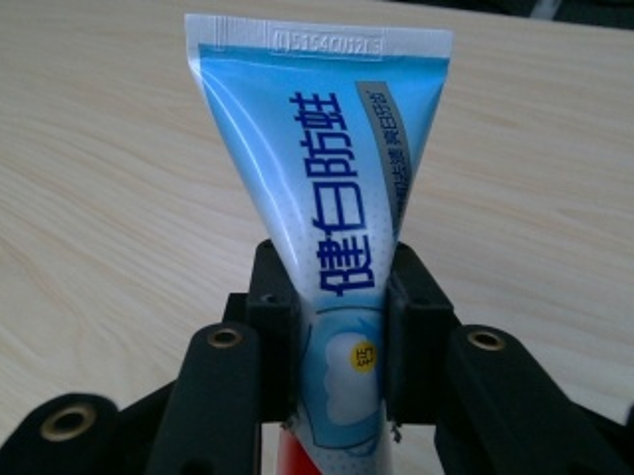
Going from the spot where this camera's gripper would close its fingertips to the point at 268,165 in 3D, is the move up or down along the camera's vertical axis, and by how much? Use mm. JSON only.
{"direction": "up", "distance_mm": 21}

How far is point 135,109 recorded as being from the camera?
33.6 centimetres

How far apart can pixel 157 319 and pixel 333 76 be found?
18.2cm

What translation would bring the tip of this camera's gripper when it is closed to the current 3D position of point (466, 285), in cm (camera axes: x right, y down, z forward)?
(7.2, 1.8, 10.6)

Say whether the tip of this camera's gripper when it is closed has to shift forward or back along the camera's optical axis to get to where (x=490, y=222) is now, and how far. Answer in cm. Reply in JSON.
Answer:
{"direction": "forward", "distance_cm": 12.4}

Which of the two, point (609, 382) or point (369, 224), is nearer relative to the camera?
point (369, 224)

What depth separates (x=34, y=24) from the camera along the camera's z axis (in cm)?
44.8

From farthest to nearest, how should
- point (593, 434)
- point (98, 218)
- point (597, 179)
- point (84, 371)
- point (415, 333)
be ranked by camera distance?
point (98, 218)
point (597, 179)
point (84, 371)
point (415, 333)
point (593, 434)

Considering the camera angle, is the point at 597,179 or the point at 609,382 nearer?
the point at 609,382

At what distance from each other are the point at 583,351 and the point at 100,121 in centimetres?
35.3

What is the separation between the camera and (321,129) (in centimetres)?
8.9

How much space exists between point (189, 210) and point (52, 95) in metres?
0.211

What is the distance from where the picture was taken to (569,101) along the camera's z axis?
27.8cm

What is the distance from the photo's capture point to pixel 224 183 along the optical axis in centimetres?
27.9

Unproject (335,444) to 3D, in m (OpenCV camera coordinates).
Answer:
(0.004, 0.041, 0.085)

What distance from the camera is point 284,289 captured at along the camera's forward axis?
0.266 ft

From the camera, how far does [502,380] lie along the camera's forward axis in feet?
0.201

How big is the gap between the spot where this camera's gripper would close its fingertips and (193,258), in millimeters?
155

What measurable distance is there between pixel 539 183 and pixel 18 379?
0.304 m

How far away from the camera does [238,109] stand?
8.9 cm

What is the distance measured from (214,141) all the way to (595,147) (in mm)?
237

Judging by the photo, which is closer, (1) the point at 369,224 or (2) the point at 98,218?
(1) the point at 369,224

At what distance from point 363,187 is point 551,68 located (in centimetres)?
27.6

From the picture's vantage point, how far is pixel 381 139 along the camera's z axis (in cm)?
9.1

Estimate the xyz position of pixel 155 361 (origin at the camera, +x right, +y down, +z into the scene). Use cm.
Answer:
(-8.3, 6.4, 21.6)

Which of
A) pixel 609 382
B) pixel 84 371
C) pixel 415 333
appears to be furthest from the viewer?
pixel 84 371

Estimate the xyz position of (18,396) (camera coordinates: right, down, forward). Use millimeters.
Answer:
(-156, 84, 214)
